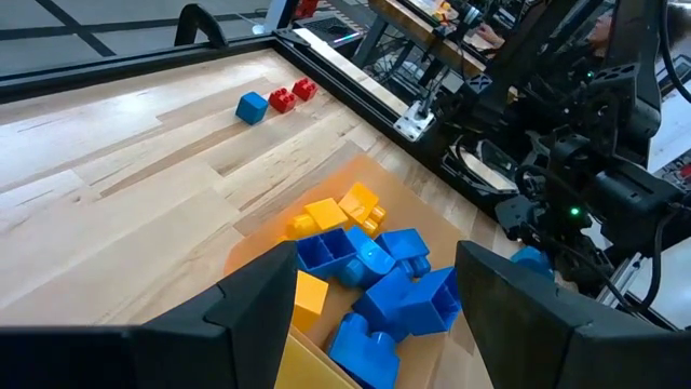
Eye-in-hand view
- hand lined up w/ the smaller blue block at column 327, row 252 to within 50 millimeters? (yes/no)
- No.
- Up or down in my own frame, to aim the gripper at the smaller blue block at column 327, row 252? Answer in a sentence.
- For pointing at the smaller blue block at column 327, row 252, the required vertical shift in the gripper frame is down.
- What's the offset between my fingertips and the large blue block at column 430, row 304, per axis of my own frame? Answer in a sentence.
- To bring the fingertips to the large blue block at column 430, row 304, the gripper must move 60 millimeters right, 133 millimeters down and 155 millimeters forward.
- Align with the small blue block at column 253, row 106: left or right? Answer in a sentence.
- Relative to my fingers, the small blue block at column 253, row 106 is on my left.
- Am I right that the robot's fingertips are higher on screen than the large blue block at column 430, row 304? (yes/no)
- Yes.
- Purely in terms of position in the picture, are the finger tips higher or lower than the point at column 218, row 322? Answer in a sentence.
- In the picture, the finger tips appear higher than the point at column 218, row 322.
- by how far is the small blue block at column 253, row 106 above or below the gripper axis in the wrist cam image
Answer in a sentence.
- The up/down move of the end effector in its own frame that lines it up with the small blue block at column 253, row 106 is 10 millimeters up.
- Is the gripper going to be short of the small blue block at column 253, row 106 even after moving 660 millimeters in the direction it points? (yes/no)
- No.
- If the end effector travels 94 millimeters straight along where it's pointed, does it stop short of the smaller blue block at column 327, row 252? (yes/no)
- Yes.
